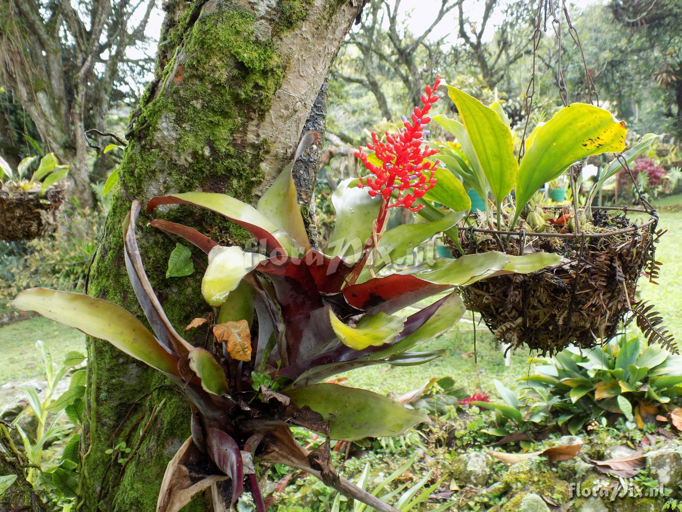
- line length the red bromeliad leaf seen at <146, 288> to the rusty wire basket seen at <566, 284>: 65.9 centimetres
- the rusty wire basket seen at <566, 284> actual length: 33.6 centimetres
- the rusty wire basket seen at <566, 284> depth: 87.3 centimetres
